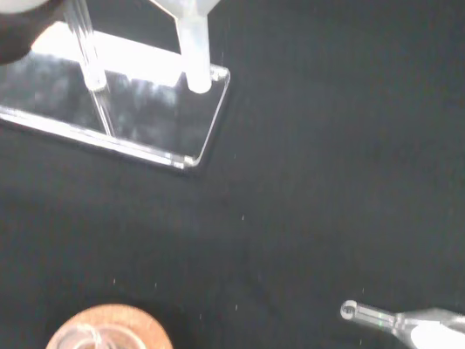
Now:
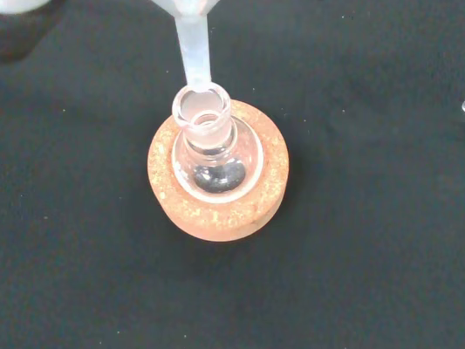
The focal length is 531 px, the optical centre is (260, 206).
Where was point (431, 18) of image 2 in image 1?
[320, 220]
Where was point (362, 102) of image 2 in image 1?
[254, 298]
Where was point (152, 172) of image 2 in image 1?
out of view
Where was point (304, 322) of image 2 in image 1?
out of view
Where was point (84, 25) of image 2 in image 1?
[3, 218]
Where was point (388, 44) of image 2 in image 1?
[281, 243]
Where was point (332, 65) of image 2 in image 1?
[230, 261]
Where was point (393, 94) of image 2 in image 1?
[282, 291]
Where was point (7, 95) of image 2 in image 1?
out of view
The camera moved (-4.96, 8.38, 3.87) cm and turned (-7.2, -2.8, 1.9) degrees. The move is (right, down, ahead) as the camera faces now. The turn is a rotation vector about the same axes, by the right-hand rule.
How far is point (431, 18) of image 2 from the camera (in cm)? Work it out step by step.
In image 1: (320, 220)
Lens distortion: small
With the camera's turn undone = (320, 220) rotated by (7.2, 2.8, -1.9) degrees = (346, 150)
Shift in y = 150 - 18 = 132 px
Pixels from centre = 150 - 206 = -56 px
Depth = (focal length · move down - pixels from centre · move ahead) / shift = (531 · 8.38 - (-56) · 3.87) / 132 = (4449.78 - (-216.72)) / 132 = 4666.5 / 132 = 35.4 cm
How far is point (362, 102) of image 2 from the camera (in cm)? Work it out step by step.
In image 1: (254, 298)
Lens distortion: small
With the camera's turn undone = (254, 298) rotated by (7.2, 2.8, -1.9) degrees = (282, 230)
Shift in y = 230 - 102 = 128 px
Pixels from centre = 230 - 206 = 24 px
Depth = (focal length · move down - pixels from centre · move ahead) / shift = (531 · 8.38 - 24 · 3.87) / 128 = (4449.78 - 92.88) / 128 = 4356.9 / 128 = 34.0 cm
